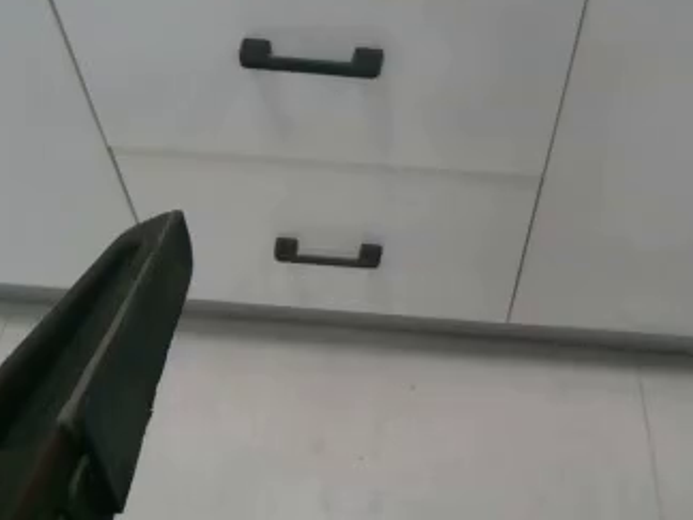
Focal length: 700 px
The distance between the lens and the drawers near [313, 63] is 49.0 centimetres.
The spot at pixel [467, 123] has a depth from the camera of 53.4 centimetres.
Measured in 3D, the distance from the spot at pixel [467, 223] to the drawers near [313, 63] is 21.0 centimetres.
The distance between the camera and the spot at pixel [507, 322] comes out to 72.4 centimetres.
